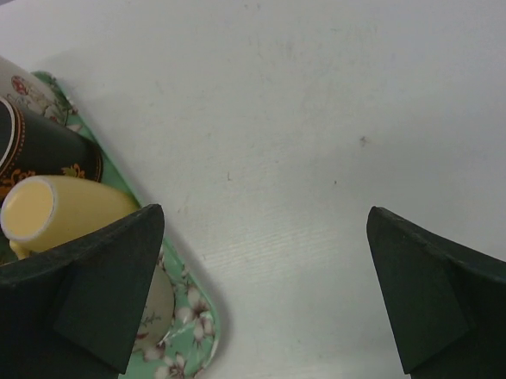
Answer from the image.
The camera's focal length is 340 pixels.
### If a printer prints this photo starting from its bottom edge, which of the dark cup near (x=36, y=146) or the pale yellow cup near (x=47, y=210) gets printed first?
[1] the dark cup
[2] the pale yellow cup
2

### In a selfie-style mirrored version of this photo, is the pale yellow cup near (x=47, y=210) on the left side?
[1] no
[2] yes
1

